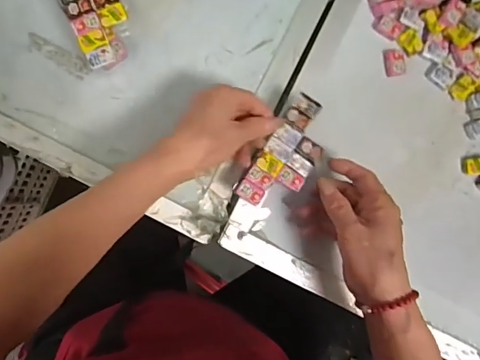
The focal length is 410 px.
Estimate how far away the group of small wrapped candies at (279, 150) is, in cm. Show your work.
Edge pixels: (319, 104), (253, 205)
True size ≈ 11.7 cm
Apparent size = √((319 − 253)² + (205 − 104)²) = 121 px
Distance from the camera = focal length × true size / apparent size = 410 × 11.7 / 121 = 39.6 cm
